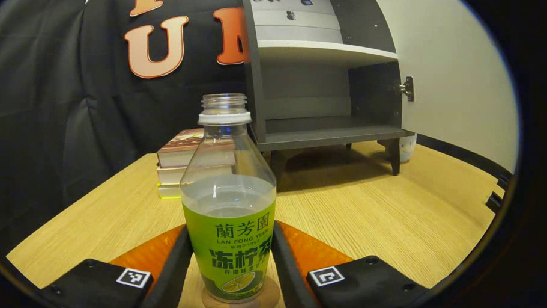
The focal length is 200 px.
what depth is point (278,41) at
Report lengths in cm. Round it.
about 28 cm

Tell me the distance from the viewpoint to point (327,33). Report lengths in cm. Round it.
about 53 cm

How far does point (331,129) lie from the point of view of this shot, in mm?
about 410 mm

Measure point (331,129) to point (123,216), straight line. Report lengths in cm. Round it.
about 49 cm

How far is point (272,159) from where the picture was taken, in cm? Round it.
about 39 cm

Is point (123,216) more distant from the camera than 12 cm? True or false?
true

